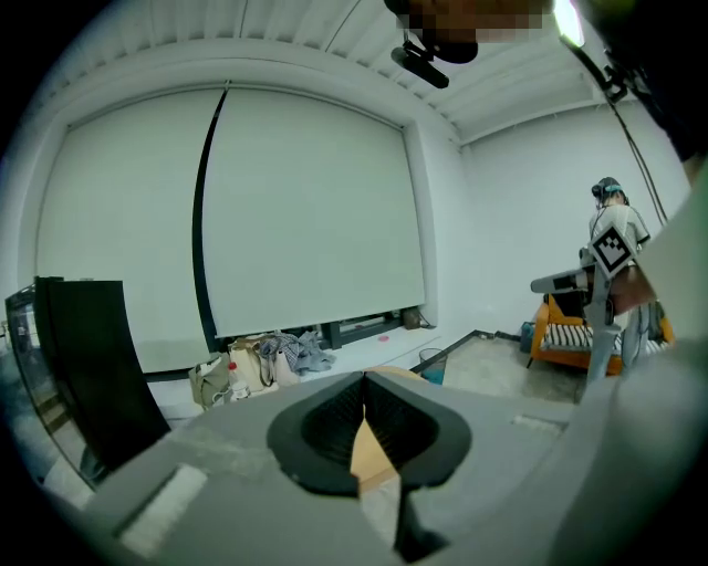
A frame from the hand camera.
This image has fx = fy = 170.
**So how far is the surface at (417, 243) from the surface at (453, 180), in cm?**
92.6 cm.

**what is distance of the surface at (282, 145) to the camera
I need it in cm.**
89.6 cm.

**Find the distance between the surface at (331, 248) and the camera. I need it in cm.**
112.7 cm.

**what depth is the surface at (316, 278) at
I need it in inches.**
43.5 in.

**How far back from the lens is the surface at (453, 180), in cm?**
151.7 cm.

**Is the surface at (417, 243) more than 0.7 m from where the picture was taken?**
Yes.

